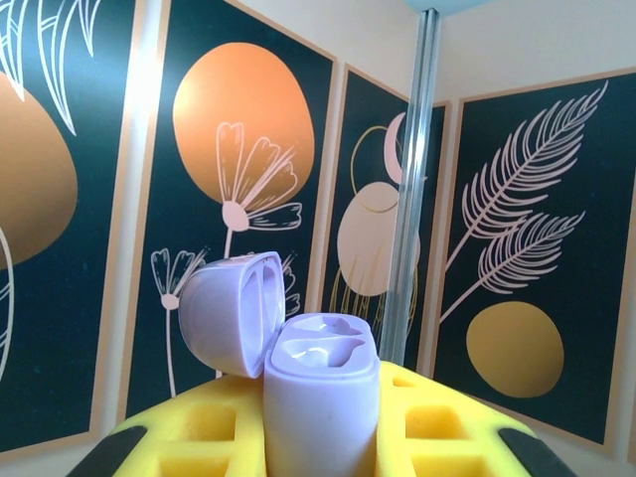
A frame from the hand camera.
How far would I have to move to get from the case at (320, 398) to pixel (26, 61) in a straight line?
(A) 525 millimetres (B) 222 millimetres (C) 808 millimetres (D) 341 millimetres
A
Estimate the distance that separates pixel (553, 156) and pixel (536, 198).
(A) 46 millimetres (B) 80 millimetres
B
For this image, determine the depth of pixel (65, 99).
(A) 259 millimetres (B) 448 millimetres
B
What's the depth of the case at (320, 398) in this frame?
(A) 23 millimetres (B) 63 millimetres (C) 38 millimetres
B
